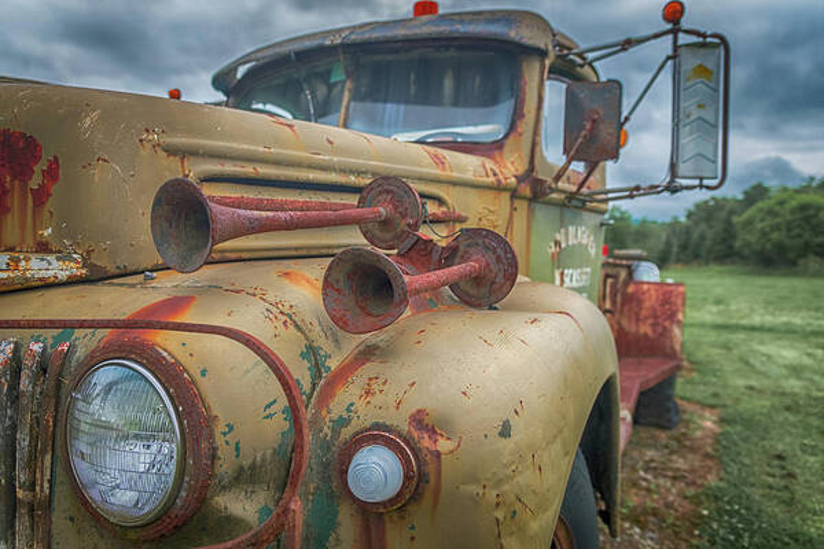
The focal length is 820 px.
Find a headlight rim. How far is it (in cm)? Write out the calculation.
Pixel: (187, 427)
Endpoints: (132, 338), (173, 530)
Size in the image = sqrt((173 - 132)^2 + (530 - 338)^2) = 196 px
Actual size: about 23.0 cm
Distance = focal length * actual size / size in the image = 820 * 23.0 / 196 = 96.2 cm
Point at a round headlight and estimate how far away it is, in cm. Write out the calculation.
Pixel: (124, 442)
Endpoints: (110, 360), (139, 524)
Size in the image = sqrt((139 - 110)^2 + (524 - 360)^2) = 167 px
Actual size: about 19.7 cm
Distance = focal length * actual size / size in the image = 820 * 19.7 / 167 = 96.7 cm
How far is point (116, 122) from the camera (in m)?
1.178
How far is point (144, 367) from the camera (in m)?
0.973
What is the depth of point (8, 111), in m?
1.131
